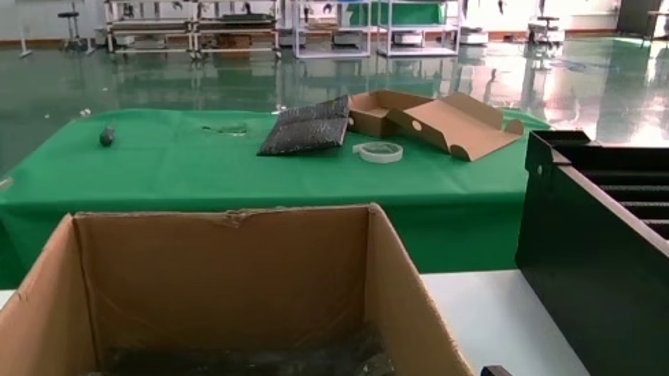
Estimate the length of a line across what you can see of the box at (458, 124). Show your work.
Physical size: about 40.7 cm
Endpoints: (353, 97), (516, 140)
Size in the image = sqrt((516 - 353)^2 + (140 - 97)^2) = 169 px
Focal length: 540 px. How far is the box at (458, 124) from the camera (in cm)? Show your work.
Depth = focal length * physical size / size in the image = 540 * 40.7 / 169 = 130.0 cm
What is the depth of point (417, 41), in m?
7.20
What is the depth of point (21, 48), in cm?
775.3
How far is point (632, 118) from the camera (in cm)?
419.1
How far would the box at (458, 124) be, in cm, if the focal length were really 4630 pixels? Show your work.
Depth = focal length * physical size / size in the image = 4630 * 40.7 / 169 = 1115.0 cm
